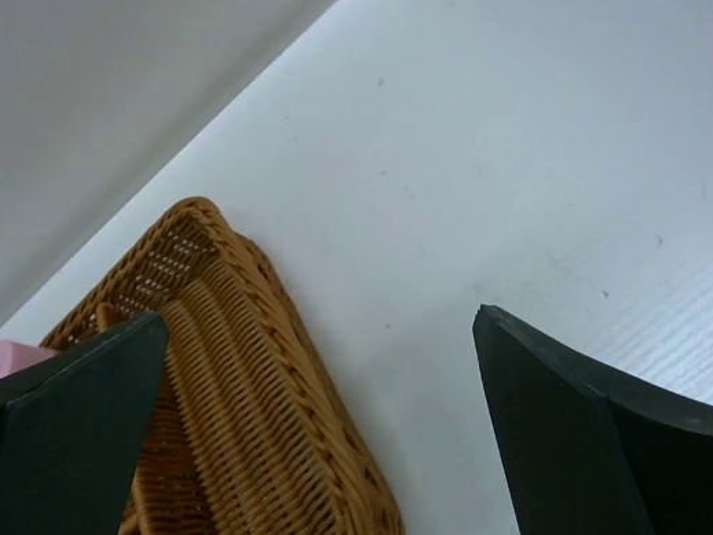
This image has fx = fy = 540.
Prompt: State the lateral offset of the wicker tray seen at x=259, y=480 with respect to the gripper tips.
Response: Probably 0.042 m left.

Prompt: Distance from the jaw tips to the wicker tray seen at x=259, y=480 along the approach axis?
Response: Around 0.024 m forward.

